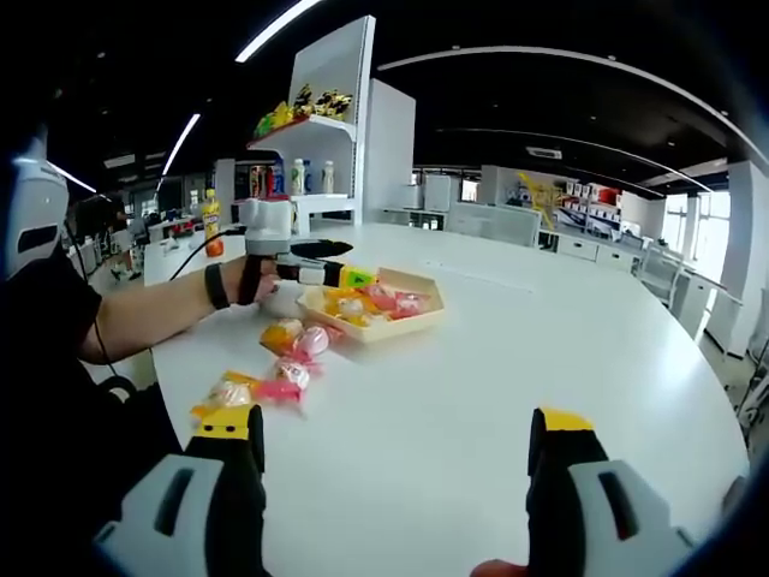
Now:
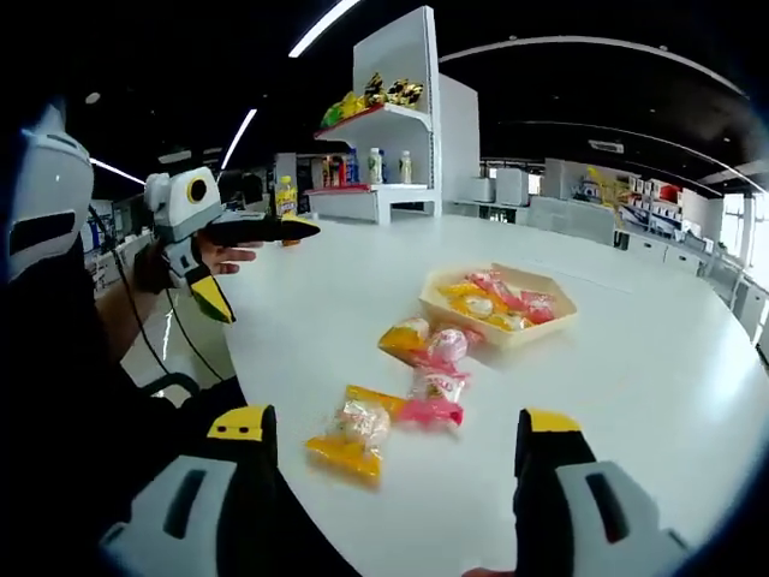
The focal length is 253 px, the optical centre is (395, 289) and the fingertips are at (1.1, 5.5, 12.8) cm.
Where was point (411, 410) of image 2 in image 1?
[265, 388]
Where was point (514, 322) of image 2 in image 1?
[373, 319]
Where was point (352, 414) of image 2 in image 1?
[223, 389]
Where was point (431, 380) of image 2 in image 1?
[282, 366]
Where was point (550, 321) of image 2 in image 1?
[410, 317]
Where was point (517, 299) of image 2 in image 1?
[391, 300]
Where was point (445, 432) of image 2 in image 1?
[292, 407]
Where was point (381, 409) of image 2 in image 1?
[244, 387]
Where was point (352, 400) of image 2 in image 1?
[225, 380]
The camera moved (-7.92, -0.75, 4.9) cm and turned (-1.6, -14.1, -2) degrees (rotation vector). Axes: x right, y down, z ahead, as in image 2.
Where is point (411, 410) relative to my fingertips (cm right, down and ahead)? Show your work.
Match in image 1: (265, 388)
Lens distortion: too large to triangulate
Depth: about 16.7 cm
Right of the camera: about 1.1 cm
Down from the camera: about 8.7 cm
Offset = (right, down, depth) - fingertips = (1.1, 8.7, 16.7) - (1.1, 5.5, 12.8) = (0.0, 3.2, 3.9) cm
Between the fingers? no
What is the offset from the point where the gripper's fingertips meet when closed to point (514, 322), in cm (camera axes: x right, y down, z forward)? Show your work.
Match in image 1: (373, 319)
Lens distortion: too large to triangulate
Depth: about 24.5 cm
Right of the camera: about 12.6 cm
Down from the camera: about 3.5 cm
Offset = (right, down, depth) - fingertips = (12.6, 3.5, 24.5) - (1.1, 5.5, 12.8) = (11.5, -2.0, 11.7) cm
Between the fingers? no
